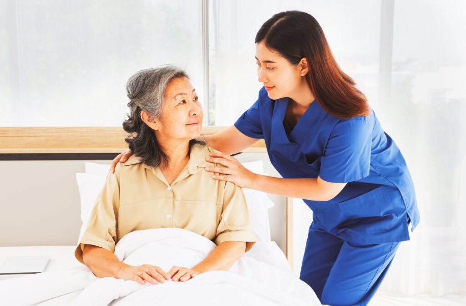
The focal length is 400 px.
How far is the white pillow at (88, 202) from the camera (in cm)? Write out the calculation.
Opposite edges: (77, 172), (78, 243)
Physical size: about 36.3 cm
Size in pixels = sqrt((78 - 77)^2 + (243 - 172)^2) = 71 px
Depth = focal length * physical size / size in pixels = 400 * 36.3 / 71 = 204.5 cm
